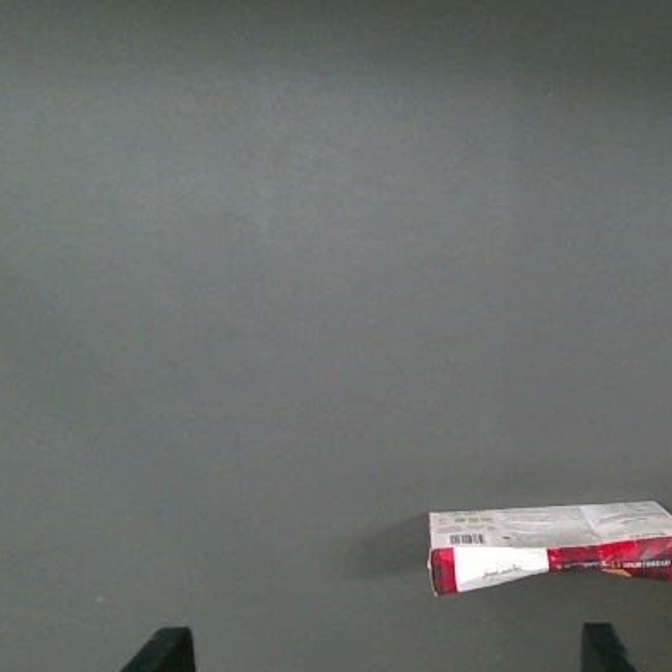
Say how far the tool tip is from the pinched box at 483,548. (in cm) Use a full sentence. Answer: From the end effector fingertips to the pinched box at 483,548 it is 36.6 cm.
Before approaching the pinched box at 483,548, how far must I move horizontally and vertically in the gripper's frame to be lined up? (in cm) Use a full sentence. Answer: The in-plane displacement from the gripper axis to the pinched box at 483,548 amounts to 5.4 cm to the right and 10.8 cm down.
